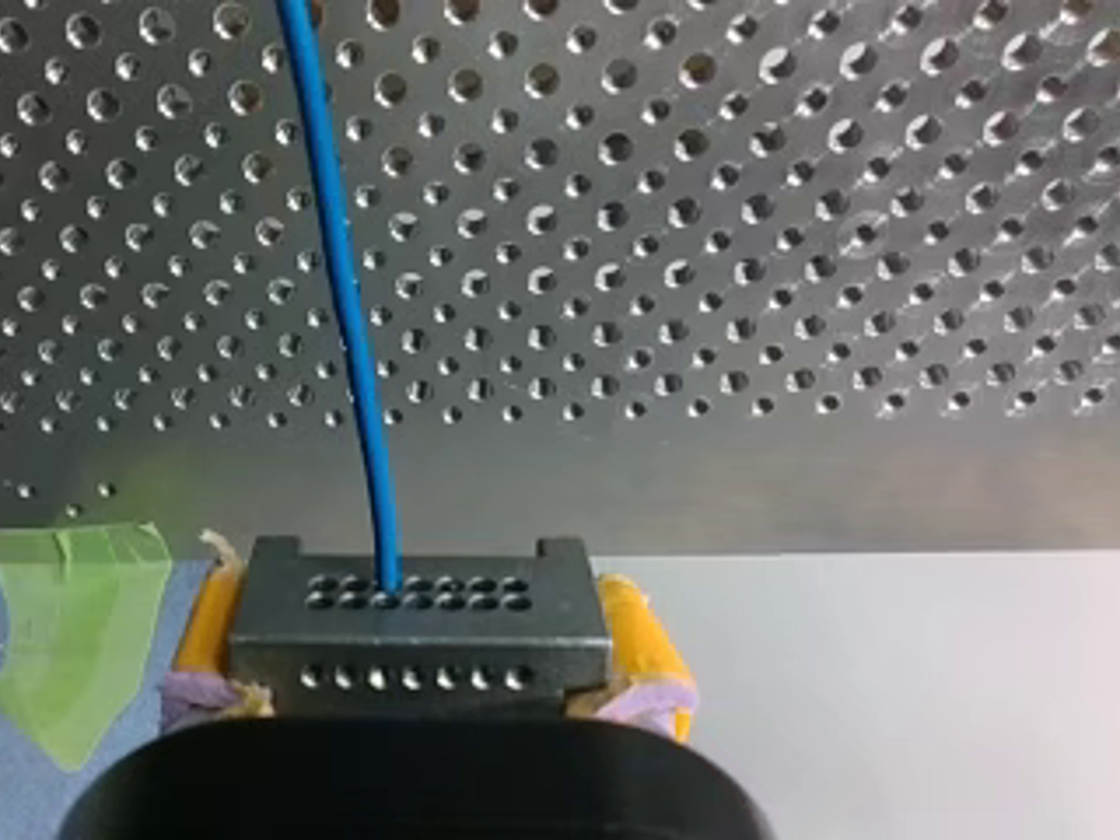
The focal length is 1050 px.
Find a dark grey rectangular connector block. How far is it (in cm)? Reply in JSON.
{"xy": [477, 642], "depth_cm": 11.0}
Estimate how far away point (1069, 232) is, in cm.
29.6
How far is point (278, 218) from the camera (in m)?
0.31
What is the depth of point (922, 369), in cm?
32.8
